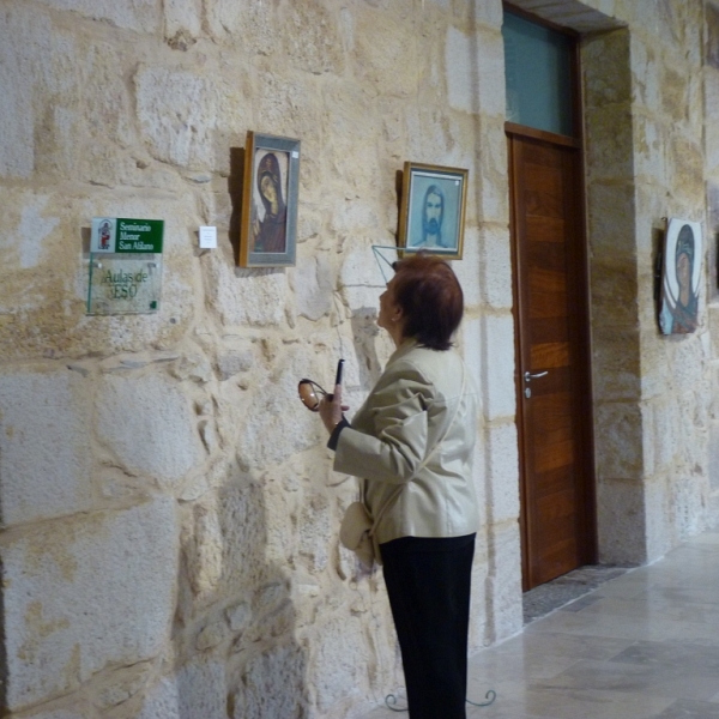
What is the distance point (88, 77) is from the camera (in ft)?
8.38

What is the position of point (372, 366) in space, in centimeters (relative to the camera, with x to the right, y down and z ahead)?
(4, 2, 347)

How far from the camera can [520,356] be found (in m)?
4.78

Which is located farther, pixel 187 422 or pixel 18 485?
pixel 187 422

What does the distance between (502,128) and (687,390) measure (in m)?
2.27

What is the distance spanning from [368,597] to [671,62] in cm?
357

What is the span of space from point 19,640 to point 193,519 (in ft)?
1.89

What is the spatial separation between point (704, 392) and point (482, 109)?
8.86ft

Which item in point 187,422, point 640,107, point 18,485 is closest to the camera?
point 18,485

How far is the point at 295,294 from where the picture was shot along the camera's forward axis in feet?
10.4

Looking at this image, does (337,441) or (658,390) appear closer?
(337,441)

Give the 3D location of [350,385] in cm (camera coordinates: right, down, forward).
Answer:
(-3, 8, 339)

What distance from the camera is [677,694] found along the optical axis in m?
3.44

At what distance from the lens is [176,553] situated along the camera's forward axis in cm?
274

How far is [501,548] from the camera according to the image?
13.1 ft

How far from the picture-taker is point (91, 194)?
101 inches

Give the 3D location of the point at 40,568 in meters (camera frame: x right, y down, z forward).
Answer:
(-0.69, 0.45, 2.39)

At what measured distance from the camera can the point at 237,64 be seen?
117 inches

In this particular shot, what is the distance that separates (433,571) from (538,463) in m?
2.42

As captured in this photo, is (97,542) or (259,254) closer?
(97,542)

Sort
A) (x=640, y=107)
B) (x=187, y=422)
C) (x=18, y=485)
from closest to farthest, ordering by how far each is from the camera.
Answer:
(x=18, y=485)
(x=187, y=422)
(x=640, y=107)

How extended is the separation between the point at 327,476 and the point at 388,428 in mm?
782

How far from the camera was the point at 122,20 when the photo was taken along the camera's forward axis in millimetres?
2648
